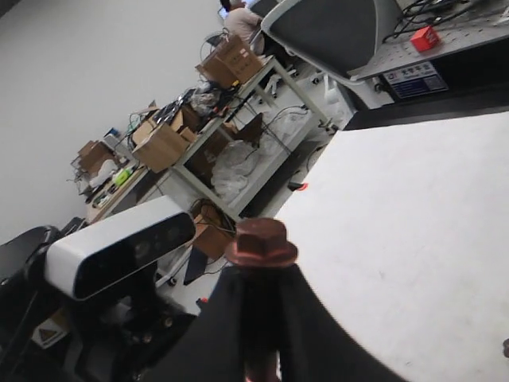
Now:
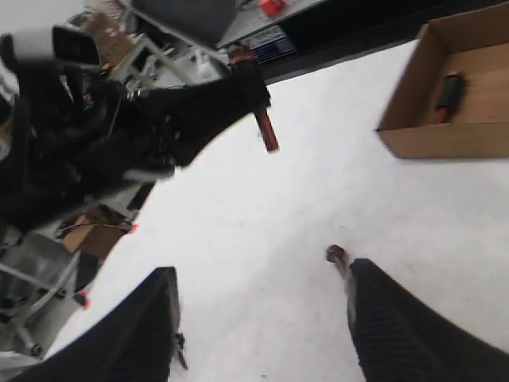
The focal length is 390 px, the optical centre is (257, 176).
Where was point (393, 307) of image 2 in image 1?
on the gripper
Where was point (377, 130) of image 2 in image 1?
out of view
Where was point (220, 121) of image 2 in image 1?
moved
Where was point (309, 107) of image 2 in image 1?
[464, 157]
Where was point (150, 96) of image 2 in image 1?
moved
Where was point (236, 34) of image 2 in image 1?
[379, 67]
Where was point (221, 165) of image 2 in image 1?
[348, 204]
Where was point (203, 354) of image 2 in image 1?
out of view
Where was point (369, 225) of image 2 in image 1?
out of view
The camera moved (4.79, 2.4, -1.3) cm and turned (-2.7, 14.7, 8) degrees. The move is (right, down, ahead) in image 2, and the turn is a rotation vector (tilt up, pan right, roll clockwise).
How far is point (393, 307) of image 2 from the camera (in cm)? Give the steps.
Same point in image 1: it moves with the camera, so can't triangulate
Estimated depth ≈ 8.1 cm
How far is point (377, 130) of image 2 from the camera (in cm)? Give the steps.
Same point in image 1: out of view, so can't triangulate
Estimated depth ≈ 40.0 cm
